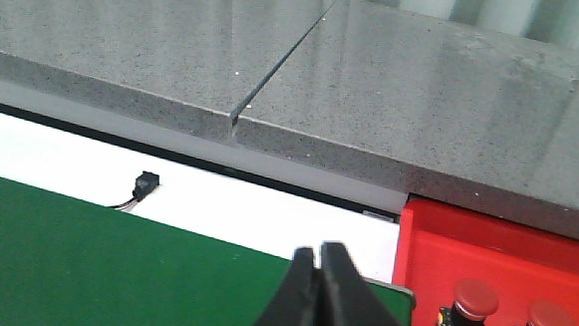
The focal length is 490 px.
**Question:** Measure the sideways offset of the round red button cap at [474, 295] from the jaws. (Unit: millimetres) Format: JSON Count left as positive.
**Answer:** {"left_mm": -130}

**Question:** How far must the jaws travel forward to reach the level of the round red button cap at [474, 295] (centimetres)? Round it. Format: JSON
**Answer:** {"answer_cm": 25}

